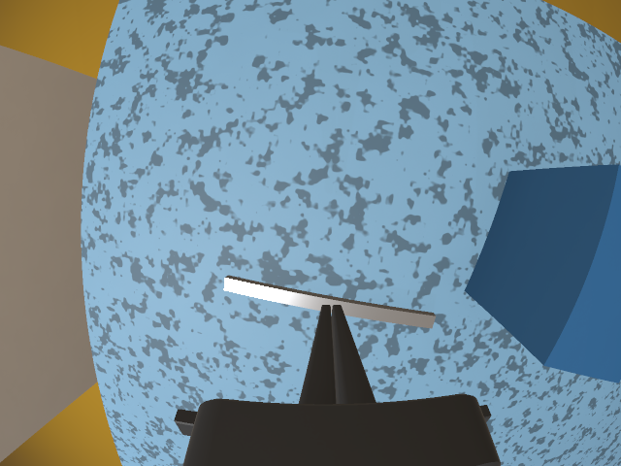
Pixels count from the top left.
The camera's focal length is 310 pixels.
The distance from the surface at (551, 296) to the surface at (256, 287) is 149 mm.
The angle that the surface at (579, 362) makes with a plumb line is 90 deg.
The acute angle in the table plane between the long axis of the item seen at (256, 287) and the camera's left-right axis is 9 deg.
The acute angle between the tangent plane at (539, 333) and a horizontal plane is 90 deg.
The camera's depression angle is 80 deg.
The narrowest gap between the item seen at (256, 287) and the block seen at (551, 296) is 23 mm.
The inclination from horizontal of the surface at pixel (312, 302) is 1 deg.
